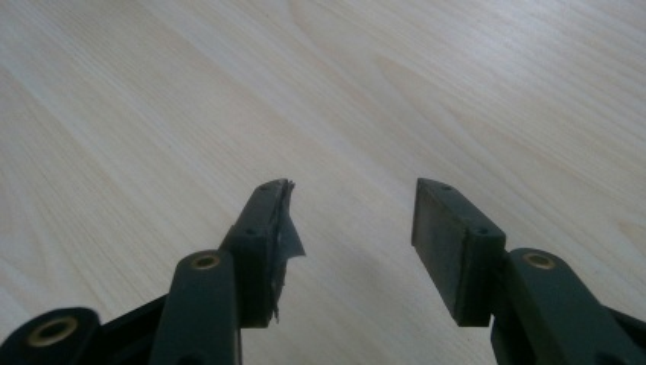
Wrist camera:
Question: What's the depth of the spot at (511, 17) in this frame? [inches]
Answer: 7.9 in

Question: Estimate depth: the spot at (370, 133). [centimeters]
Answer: 17.4 cm

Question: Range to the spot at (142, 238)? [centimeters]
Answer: 15.7 cm

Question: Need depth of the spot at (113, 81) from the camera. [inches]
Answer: 7.5 in

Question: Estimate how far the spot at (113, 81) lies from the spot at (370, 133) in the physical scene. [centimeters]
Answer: 15.1 cm

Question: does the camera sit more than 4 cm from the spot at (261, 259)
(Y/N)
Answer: Y

